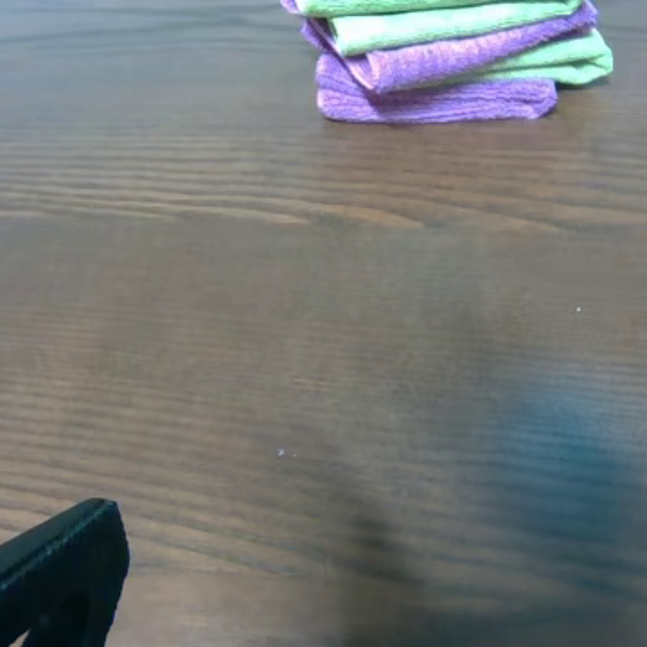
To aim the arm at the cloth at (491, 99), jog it 6.6 centimetres right and 3.9 centimetres up.
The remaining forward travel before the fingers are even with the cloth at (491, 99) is 31.4 centimetres.
